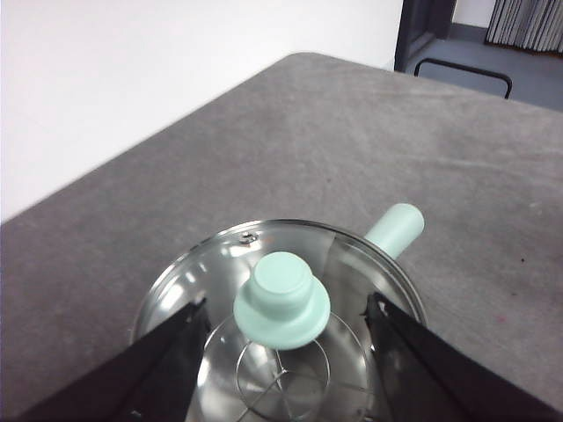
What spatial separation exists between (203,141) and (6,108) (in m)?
0.25

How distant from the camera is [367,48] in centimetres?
118.5

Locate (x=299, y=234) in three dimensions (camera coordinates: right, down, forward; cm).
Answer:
(0.8, 1.6, 28.1)

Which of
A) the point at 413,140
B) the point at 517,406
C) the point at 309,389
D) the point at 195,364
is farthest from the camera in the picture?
the point at 413,140

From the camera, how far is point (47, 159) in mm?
504

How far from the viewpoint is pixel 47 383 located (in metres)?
0.34

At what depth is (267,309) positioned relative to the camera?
19.4cm

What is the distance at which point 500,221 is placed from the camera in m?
0.48

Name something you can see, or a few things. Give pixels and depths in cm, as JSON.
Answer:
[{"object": "knob", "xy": [281, 299], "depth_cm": 18.7}, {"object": "lid", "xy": [265, 263], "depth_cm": 19.9}]

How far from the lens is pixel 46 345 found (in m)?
0.37

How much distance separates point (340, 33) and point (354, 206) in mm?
682

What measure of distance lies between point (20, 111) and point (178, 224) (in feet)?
0.71

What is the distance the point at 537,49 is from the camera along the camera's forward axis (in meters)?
2.78

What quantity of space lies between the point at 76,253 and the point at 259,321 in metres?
0.33

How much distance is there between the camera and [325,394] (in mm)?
252

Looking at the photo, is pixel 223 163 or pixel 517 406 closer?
pixel 517 406

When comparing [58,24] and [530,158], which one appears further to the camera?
[530,158]

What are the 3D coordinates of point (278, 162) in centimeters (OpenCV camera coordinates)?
(-1.4, -7.1, 57.5)
